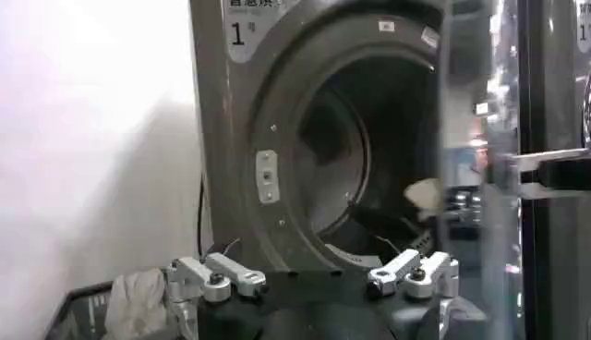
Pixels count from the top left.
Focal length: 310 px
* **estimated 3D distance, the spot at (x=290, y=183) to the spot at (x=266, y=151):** 6.8 centimeters
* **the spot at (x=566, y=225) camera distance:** 72.7 centimeters
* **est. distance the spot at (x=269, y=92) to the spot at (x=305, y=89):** 6.4 centimeters
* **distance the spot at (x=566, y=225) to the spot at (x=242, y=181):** 78.2 centimeters
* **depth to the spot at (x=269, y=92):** 48.3 centimeters
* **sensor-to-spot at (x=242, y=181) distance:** 48.3 centimeters
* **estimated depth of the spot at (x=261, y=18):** 45.9 centimeters
